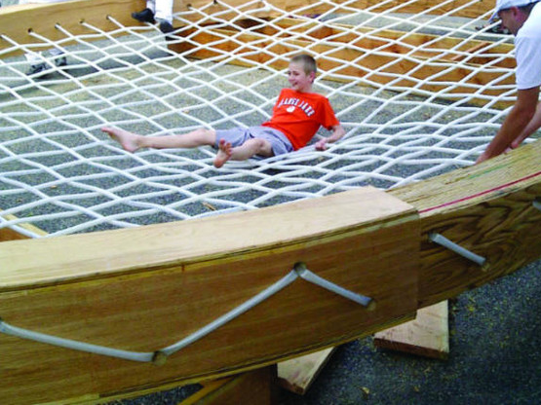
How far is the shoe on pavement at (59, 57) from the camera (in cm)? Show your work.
Opposite edges: (57, 48), (57, 67)
True size across the view: about 15.4 cm
Apparent size = 67 - 48 = 19 px
Focal length: about 710 px
Distance from the camera = focal length * true size / apparent size = 710 * 15.4 / 19 = 575.5 cm
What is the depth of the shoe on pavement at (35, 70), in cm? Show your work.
Opposite edges: (26, 71), (47, 70)
True size across the view: about 16.2 cm
Apparent size = sqrt((47 - 26)^2 + (71 - 70)^2) = 21 px
Distance from the camera = focal length * true size / apparent size = 710 * 16.2 / 21 = 547.7 cm
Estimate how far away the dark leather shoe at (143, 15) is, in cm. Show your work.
Opposite edges: (131, 15), (154, 15)
True size across the view: about 14.3 cm
Apparent size = 154 - 131 = 23 px
Distance from the camera = focal length * true size / apparent size = 710 * 14.3 / 23 = 441.4 cm
